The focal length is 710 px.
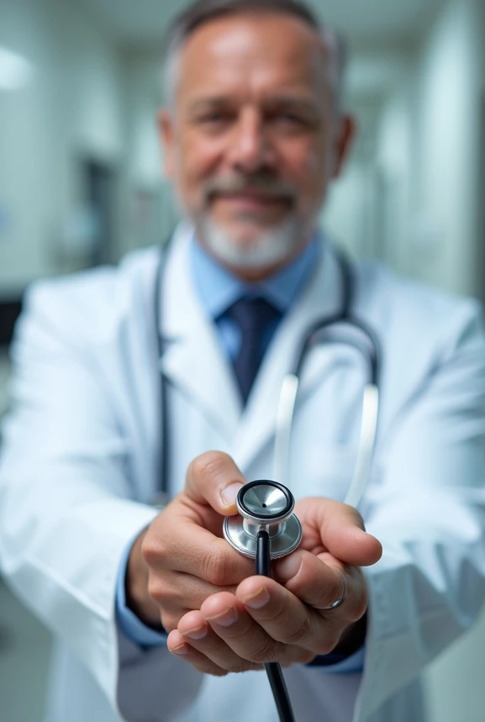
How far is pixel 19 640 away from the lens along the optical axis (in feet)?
5.47

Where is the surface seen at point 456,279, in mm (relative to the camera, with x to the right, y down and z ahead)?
(718, -274, 2387)

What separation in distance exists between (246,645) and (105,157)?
3.35m

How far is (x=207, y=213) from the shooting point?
593 millimetres

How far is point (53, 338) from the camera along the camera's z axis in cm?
64

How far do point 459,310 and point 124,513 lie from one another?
384 millimetres

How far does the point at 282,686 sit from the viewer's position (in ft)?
0.97

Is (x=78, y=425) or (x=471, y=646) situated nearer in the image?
(x=78, y=425)

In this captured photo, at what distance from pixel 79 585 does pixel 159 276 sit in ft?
1.04

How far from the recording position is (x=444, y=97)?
2.64 m

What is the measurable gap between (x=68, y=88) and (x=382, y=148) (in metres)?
1.74

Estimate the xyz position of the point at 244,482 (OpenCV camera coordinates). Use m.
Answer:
(0.00, 0.05, 0.28)

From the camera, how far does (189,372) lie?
565mm

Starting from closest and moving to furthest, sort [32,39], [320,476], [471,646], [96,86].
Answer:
1. [320,476]
2. [471,646]
3. [32,39]
4. [96,86]

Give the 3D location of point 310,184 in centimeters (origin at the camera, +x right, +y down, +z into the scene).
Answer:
(5, -14, 57)

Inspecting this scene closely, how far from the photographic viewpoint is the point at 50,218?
2706mm

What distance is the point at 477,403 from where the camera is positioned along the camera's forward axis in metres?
0.59

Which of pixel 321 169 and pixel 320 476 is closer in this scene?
pixel 320 476

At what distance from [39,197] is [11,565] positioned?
2.28 m

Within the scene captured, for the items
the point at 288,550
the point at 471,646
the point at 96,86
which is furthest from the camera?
the point at 96,86

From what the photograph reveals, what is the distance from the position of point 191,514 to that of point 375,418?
231mm

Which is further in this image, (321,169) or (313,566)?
(321,169)

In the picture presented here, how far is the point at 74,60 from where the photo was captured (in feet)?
9.47
